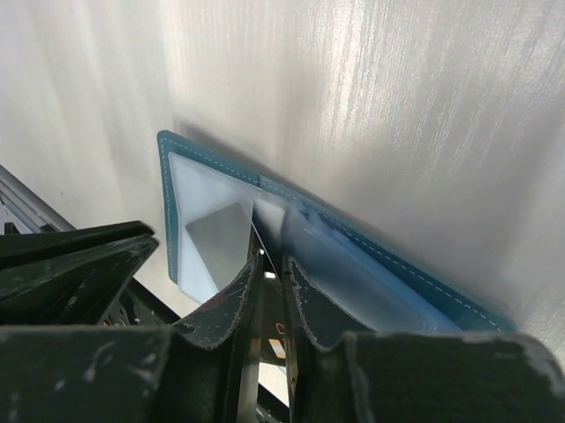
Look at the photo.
How far do I need to slide sideways to line up with the card holder at (207, 187) in centimeters? Write numbers in words. Three centimetres to the left
What's the approach-axis offset to the card holder at (207, 187) from the fingertips in centimeters? Write numbers in words. Three centimetres
